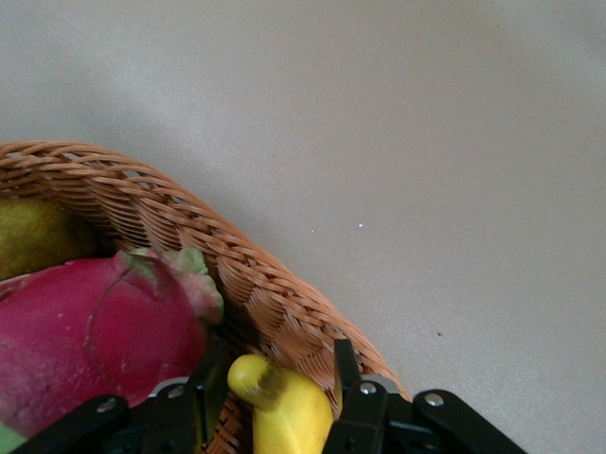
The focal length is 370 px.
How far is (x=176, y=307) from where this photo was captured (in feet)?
0.513

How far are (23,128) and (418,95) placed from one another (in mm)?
280

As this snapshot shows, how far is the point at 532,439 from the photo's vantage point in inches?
8.57

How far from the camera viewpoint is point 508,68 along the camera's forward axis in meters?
0.259

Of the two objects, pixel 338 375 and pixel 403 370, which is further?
pixel 403 370

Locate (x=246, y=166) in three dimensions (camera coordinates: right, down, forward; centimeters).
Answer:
(-4.0, -4.2, 24.9)

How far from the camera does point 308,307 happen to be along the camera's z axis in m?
0.170

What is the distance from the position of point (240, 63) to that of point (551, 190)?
0.761ft

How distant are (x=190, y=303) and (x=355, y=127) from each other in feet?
0.530

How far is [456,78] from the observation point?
0.849ft

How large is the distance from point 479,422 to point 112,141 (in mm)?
264

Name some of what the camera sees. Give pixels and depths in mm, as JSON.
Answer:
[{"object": "magenta dragon fruit", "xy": [95, 332], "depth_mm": 135}, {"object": "yellow banana", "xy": [284, 410], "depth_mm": 151}]

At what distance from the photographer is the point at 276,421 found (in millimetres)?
151

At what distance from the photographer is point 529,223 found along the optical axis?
240 mm

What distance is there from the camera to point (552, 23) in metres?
0.265

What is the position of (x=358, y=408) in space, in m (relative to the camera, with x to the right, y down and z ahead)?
(0.016, 0.053, 0.107)

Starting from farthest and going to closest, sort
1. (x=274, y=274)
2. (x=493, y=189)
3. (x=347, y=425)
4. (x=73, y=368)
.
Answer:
(x=493, y=189), (x=274, y=274), (x=73, y=368), (x=347, y=425)

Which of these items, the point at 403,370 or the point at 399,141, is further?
the point at 399,141
